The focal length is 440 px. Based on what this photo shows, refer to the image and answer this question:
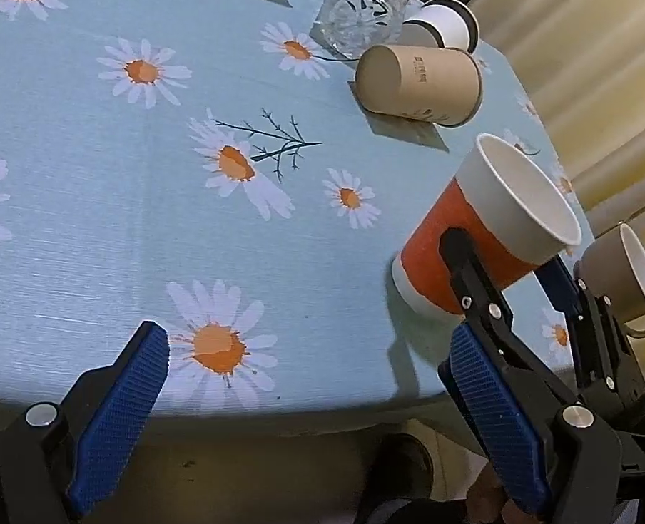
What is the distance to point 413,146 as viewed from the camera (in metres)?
0.333

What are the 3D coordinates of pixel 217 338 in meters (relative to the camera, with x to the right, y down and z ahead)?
(-0.044, 0.033, 0.181)

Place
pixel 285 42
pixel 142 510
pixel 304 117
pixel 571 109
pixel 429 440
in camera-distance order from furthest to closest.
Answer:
pixel 571 109, pixel 429 440, pixel 142 510, pixel 285 42, pixel 304 117

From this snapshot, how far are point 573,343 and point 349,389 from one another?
12.6 centimetres

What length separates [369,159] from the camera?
0.964 feet

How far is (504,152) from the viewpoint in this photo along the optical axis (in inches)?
8.67

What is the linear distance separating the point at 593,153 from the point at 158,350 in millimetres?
1150

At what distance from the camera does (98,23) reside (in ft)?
0.681

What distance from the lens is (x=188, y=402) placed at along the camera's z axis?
0.529 ft

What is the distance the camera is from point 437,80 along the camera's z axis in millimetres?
297

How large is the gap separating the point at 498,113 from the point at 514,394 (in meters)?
0.482

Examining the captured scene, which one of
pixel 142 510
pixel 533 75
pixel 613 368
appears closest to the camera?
pixel 613 368

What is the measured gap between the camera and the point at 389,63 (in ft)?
0.938

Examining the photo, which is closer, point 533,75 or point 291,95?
point 291,95

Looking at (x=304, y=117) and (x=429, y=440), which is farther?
(x=429, y=440)

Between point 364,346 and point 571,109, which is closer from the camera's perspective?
point 364,346

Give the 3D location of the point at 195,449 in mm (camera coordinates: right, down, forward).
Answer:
(-168, 257, 541)

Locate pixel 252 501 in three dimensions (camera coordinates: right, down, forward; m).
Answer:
(-0.095, 0.337, 0.547)

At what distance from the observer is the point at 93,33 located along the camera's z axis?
8.01 inches

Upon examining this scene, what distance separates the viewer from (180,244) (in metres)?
0.189

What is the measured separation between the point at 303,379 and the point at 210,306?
53 millimetres

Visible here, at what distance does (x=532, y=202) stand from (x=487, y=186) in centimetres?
5.7

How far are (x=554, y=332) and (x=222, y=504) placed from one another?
1.513ft
